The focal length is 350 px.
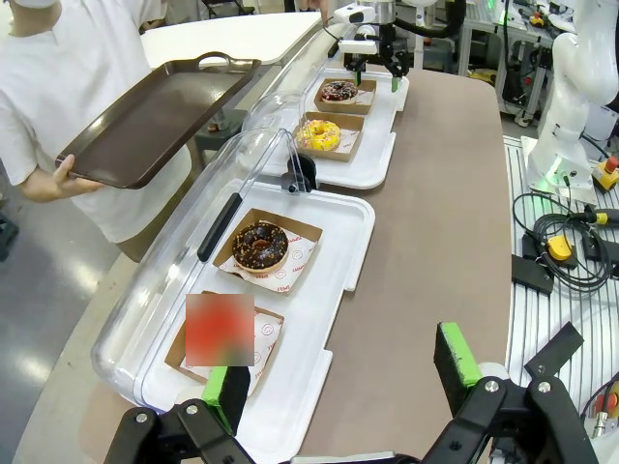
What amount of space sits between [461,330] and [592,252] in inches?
19.79

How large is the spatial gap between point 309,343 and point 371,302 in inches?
4.55

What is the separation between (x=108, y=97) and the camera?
56.2 centimetres

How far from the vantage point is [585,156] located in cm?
72.9

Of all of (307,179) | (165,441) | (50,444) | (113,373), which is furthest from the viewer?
(50,444)

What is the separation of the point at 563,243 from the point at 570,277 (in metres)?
0.090

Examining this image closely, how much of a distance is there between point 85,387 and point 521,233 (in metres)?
1.785

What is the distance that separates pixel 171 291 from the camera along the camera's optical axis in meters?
0.355

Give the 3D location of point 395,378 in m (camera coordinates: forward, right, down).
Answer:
(0.447, 0.120, 0.196)

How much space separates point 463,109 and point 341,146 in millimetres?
358

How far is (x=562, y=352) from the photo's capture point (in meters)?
0.535

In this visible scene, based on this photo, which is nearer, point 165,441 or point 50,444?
point 165,441

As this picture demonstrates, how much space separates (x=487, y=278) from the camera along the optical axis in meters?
0.521

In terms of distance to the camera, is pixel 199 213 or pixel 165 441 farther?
pixel 199 213

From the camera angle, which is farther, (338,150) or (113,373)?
(338,150)

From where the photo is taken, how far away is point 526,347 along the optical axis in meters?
0.577

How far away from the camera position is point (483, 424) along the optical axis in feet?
0.248

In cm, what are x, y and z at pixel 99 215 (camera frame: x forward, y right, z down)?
(67.2, -45.6, -4.6)

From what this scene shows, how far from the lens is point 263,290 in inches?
21.48

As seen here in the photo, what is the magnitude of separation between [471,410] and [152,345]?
1.068ft

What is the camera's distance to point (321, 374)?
44.0 cm

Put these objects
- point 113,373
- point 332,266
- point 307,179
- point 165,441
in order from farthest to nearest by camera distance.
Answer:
point 307,179 → point 332,266 → point 113,373 → point 165,441

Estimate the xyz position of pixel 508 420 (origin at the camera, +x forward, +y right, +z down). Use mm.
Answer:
(88, 64, 59)
